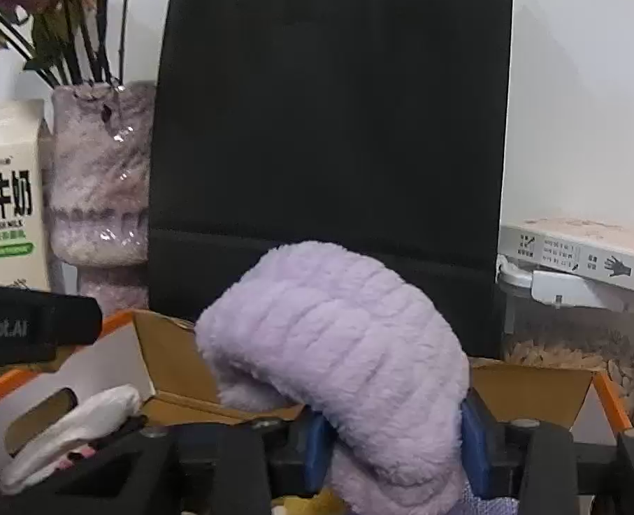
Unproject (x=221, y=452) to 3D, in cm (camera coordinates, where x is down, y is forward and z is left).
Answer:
(3.4, 8.5, 1.7)

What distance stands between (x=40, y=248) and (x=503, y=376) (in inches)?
14.95

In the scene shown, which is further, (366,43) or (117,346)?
(117,346)

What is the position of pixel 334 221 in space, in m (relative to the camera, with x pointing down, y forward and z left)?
(-0.023, 0.326, -0.011)

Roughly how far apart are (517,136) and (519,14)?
0.329 feet

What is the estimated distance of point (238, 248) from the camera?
1.163 feet

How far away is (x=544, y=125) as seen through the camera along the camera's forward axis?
0.366m

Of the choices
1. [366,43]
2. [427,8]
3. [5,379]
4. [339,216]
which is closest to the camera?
[5,379]

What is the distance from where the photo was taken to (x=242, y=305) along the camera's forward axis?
0.130 m

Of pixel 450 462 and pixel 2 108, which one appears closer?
pixel 450 462

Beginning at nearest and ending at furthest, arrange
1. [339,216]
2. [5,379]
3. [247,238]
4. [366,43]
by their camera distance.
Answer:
1. [5,379]
2. [366,43]
3. [339,216]
4. [247,238]

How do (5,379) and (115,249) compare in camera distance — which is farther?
(115,249)

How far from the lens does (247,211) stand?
349 mm

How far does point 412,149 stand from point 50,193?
0.999ft

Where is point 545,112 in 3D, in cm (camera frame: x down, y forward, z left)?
(-11.5, 36.4, -17.3)

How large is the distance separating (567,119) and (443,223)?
161 mm

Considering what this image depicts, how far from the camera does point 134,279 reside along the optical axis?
41.7cm

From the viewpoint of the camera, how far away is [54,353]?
0.121m

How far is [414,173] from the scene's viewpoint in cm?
29.7

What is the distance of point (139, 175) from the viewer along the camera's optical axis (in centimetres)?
39.0

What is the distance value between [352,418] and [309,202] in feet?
0.751

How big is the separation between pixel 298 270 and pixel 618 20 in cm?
35.4

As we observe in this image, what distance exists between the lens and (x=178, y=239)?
1.217 ft
